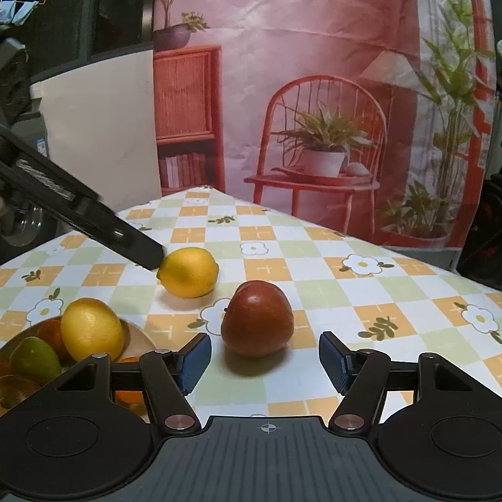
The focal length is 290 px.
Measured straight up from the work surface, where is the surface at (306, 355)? 0 mm
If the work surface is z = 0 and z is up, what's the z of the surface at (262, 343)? 28 mm
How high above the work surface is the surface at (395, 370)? 119 mm
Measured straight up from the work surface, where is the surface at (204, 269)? 39 mm
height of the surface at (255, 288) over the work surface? 56 mm
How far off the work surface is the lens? 193 mm
